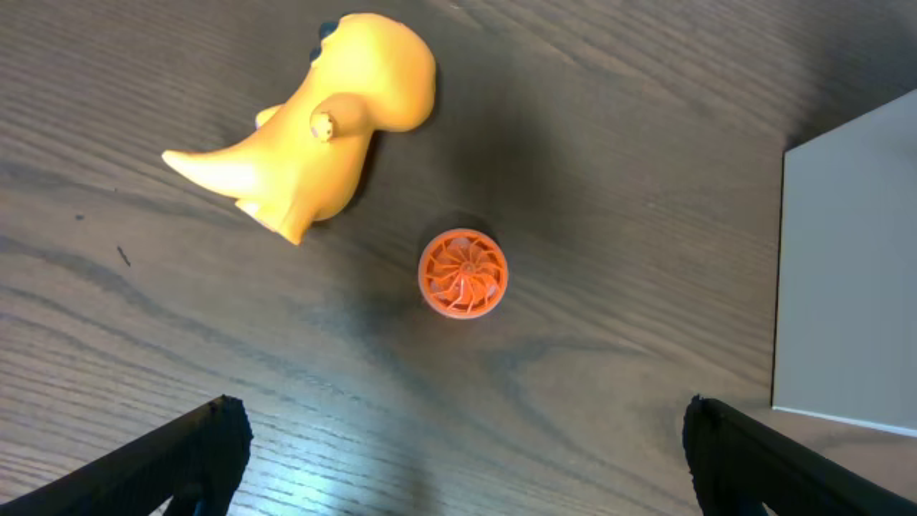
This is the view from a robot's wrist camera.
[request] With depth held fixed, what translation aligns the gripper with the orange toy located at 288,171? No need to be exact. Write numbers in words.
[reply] Eight centimetres left, one centimetre up
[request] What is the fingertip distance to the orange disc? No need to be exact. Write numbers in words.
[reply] Seventeen centimetres
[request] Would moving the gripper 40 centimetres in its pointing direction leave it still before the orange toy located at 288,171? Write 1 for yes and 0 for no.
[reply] 0
